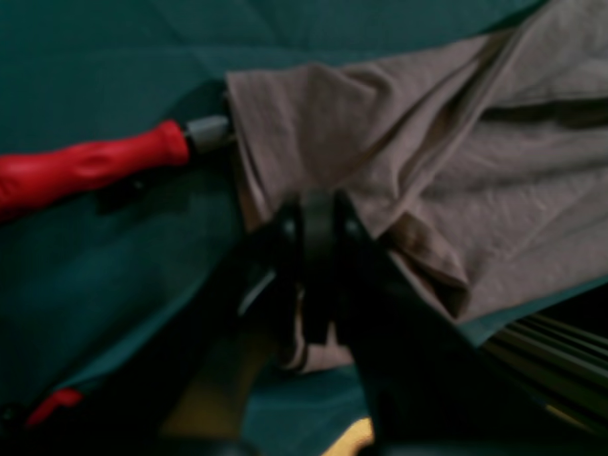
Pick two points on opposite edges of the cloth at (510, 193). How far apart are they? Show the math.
Real size ~ 16.1 cm
Opposite edges: (475, 37), (534, 299)
Size in the image = sqrt((534 - 475)**2 + (299 - 37)**2) = 269 px
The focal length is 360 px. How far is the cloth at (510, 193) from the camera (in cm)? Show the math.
Distance from the camera = focal length * real size / size in the image = 360 * 16.1 / 269 = 21.5 cm
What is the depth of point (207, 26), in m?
0.140
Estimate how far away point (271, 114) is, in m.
0.144
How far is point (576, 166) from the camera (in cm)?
22.5
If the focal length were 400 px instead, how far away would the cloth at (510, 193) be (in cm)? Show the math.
Distance from the camera = focal length * real size / size in the image = 400 * 16.1 / 269 = 23.9 cm
